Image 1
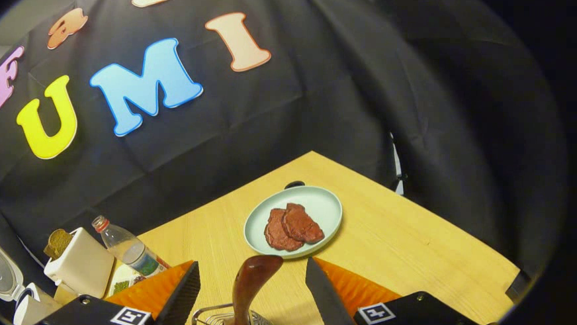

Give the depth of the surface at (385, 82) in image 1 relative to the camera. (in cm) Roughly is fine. From where the picture was taken, the surface at (385, 82) in image 1 is about 60 cm away.
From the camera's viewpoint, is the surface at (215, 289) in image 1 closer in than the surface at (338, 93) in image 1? Yes
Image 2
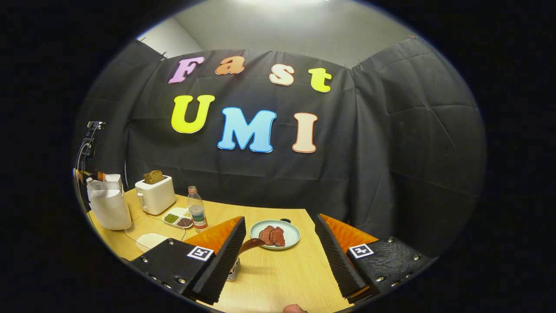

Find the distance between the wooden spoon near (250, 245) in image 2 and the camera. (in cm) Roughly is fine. Measured from the camera, the wooden spoon near (250, 245) in image 2 is 23 cm away.
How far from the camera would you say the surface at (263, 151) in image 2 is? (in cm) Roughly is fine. The picture puts the surface at (263, 151) in image 2 at a depth of 87 cm.
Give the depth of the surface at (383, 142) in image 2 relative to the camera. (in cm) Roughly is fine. As far as I can tell, the surface at (383, 142) in image 2 is 65 cm from the camera.
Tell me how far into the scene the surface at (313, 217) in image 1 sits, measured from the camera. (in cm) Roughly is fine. The surface at (313, 217) in image 1 lies at roughly 41 cm from the camera.
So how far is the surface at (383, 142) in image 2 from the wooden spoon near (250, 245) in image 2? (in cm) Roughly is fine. The estimated distance from the wooden spoon near (250, 245) in image 2 to the surface at (383, 142) in image 2 is 86 cm.
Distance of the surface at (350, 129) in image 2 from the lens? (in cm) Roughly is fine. Looking through the camera, the surface at (350, 129) in image 2 is about 91 cm away.
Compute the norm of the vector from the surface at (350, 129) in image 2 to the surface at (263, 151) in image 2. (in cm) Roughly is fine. Going straight from the surface at (350, 129) in image 2 to the surface at (263, 151) in image 2 covers 65 cm.
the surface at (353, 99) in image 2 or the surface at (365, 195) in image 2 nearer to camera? Weighing the surface at (353, 99) in image 2 against the surface at (365, 195) in image 2 for camera distance, the nearer is the surface at (365, 195) in image 2.
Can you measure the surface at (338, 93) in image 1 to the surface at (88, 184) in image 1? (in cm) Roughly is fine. The surface at (88, 184) in image 1 lies at a distance from the surface at (338, 93) in image 1 of about 103 cm.
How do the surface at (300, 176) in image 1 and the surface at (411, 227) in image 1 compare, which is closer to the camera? Of the surface at (300, 176) in image 1 and the surface at (411, 227) in image 1, the one in front from the camera's view is the surface at (411, 227) in image 1.
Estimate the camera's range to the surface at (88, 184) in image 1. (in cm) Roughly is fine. Along the camera's viewing axis, the surface at (88, 184) in image 1 is 54 cm out.
